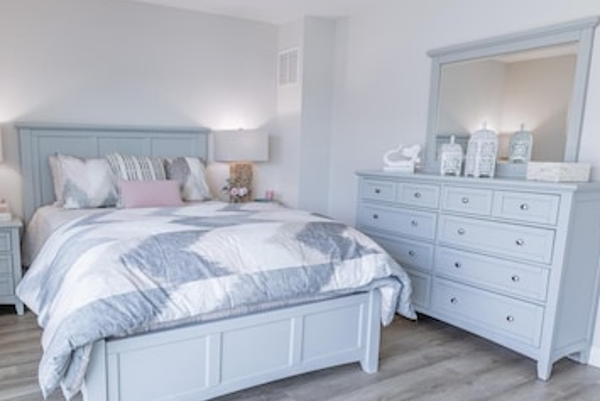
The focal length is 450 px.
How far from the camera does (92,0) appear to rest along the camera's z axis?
11.8ft

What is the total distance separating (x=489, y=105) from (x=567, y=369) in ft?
5.78

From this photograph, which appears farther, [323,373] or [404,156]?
[404,156]

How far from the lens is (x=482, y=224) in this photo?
3047mm

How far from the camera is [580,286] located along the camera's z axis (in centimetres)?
292

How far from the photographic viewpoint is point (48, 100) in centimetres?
345

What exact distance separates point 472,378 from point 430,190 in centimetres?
123

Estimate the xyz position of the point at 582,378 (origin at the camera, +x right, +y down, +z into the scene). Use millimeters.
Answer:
(1576, 1035, 2890)

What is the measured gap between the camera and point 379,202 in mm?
3670

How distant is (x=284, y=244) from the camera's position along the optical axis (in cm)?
230

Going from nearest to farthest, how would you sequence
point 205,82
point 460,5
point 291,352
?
point 291,352
point 460,5
point 205,82

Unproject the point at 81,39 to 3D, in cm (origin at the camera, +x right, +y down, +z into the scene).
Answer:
(-188, -138, 358)

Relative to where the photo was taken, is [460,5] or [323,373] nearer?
[323,373]

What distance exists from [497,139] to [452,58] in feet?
2.50

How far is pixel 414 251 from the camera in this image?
11.3 feet

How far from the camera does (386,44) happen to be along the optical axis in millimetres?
4187

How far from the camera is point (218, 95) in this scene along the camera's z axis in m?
4.46

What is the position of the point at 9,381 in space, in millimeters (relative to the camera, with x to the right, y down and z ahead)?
(-1580, 986, 2129)

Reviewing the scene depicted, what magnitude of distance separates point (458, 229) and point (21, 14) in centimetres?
365

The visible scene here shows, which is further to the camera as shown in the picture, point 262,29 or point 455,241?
point 262,29

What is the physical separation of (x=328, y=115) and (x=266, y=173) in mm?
865

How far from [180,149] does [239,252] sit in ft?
7.59

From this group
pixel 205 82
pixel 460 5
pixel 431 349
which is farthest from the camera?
pixel 205 82
